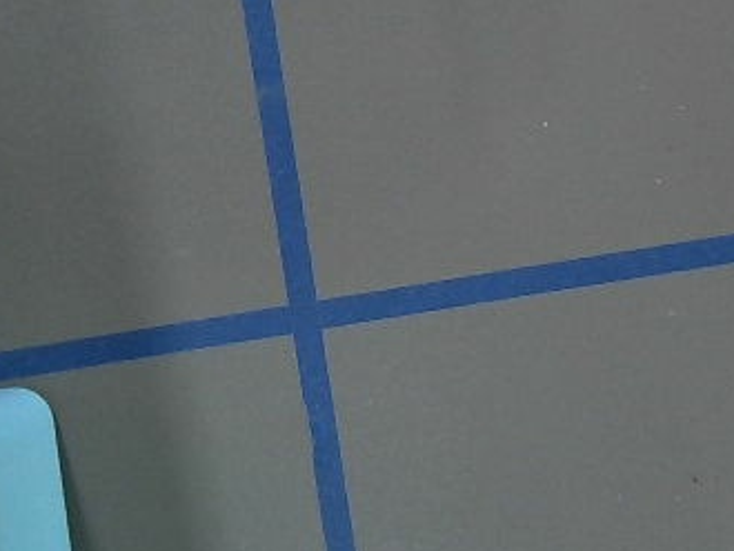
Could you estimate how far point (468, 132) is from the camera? It's about 36.1 centimeters away.
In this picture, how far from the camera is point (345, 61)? Estimated at 35.6 centimeters.
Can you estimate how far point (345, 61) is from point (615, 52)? Around 9.5 centimeters, point to point.
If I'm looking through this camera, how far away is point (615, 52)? About 36.0 centimeters.
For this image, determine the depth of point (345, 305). It's about 36.5 centimeters away.
